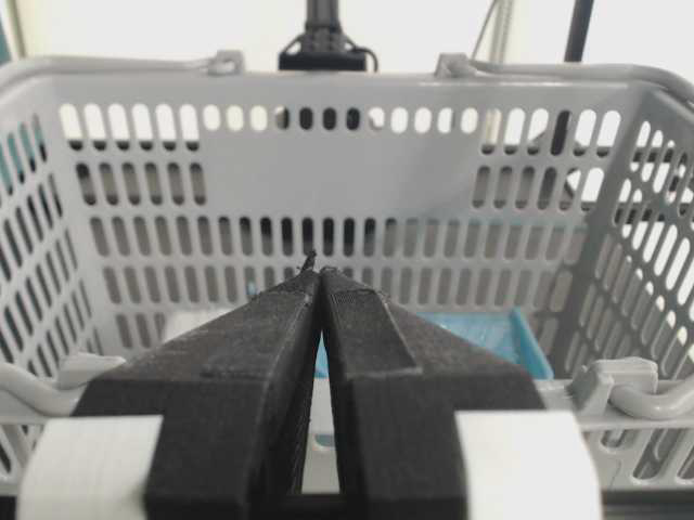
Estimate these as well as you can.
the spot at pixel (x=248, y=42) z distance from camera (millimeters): 1140
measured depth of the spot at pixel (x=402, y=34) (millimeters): 1117
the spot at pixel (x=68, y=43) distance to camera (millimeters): 1149
